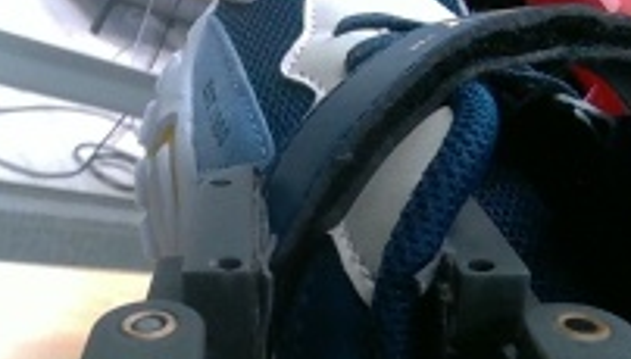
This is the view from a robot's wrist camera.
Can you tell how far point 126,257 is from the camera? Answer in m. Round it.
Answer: 1.79
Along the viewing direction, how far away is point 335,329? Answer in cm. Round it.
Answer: 9
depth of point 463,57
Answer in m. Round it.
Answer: 0.10
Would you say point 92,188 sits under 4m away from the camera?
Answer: Yes
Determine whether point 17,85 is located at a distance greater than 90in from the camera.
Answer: No
